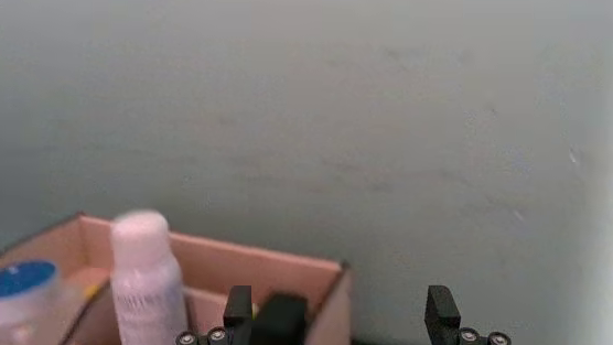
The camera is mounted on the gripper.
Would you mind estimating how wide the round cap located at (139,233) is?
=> 3.4 cm
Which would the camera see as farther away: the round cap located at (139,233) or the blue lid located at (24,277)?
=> The blue lid
